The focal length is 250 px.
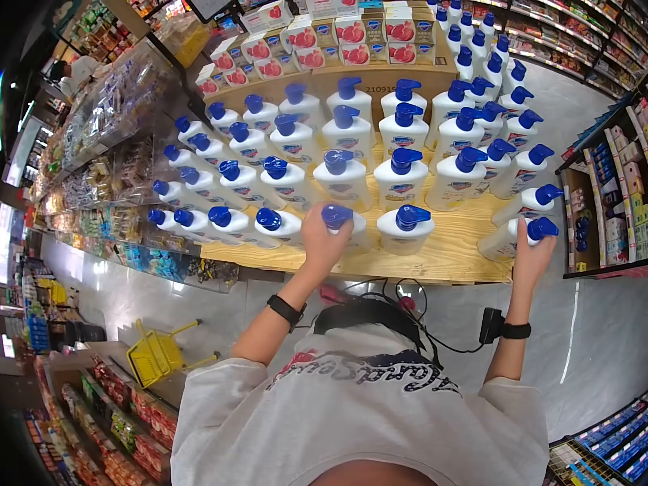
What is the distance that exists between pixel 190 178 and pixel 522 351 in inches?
30.81

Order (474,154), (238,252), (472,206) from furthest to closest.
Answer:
(238,252), (472,206), (474,154)

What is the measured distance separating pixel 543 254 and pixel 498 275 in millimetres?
234

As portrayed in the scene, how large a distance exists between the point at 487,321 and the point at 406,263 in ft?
0.824

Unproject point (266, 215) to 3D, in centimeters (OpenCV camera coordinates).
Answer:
(-10.0, -4.7, 42.2)

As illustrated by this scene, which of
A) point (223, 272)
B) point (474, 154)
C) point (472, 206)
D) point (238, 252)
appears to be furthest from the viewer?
point (223, 272)

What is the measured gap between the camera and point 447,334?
1.341 meters

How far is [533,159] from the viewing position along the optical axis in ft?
1.185

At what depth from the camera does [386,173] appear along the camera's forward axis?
43.9 cm

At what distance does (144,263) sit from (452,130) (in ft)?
4.890

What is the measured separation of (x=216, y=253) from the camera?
735 mm

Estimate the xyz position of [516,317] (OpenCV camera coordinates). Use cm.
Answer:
(32.9, 13.1, 32.1)

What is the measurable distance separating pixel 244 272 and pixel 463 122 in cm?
95.6

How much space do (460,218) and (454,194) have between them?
0.133m

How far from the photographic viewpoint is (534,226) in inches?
12.42

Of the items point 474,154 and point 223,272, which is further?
point 223,272

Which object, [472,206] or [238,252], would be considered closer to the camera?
[472,206]

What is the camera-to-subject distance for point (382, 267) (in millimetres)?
598

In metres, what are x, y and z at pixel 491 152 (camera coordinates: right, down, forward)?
(0.322, -0.177, 0.380)

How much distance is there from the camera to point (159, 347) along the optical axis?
1.105 meters

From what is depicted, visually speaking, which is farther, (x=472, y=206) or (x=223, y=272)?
(x=223, y=272)

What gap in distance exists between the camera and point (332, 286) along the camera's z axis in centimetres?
144.3

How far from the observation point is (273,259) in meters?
0.669
